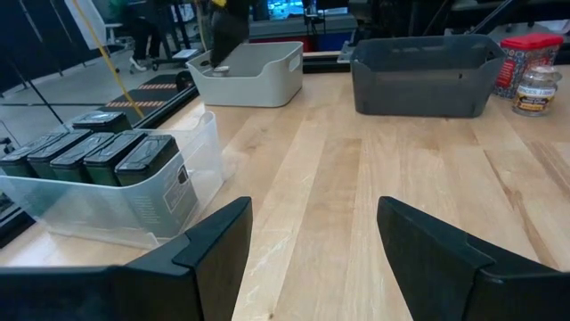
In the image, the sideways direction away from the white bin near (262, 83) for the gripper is right.
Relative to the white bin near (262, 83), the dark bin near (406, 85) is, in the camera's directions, 20.5 cm right, 2.6 cm down and 8.7 cm back.
